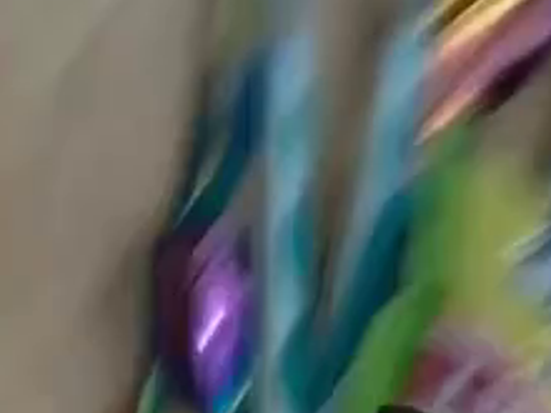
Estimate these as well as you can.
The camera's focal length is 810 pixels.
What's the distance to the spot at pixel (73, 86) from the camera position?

15.5 cm

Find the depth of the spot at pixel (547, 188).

23.0 cm

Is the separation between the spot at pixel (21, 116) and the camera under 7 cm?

no

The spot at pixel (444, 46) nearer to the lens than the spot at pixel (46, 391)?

no

